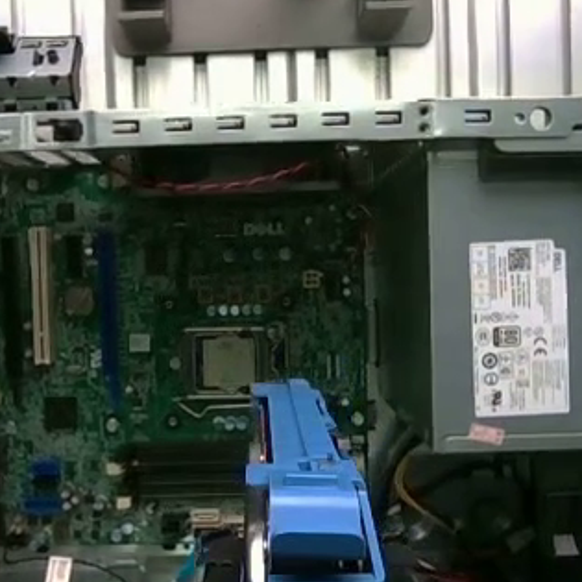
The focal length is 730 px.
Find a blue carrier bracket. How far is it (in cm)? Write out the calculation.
Position in the image: (324, 573)
Endpoints: (268, 557), (380, 547)
Size in pixels = sqrt((380 - 268)^2 + (557 - 547)^2) = 112 px
True size ≈ 2.2 cm
Distance from the camera = focal length * true size / size in pixels = 730 * 2.2 / 112 = 14.3 cm
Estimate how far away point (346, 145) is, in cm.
32.1
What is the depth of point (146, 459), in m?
0.47
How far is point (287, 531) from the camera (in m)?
0.13
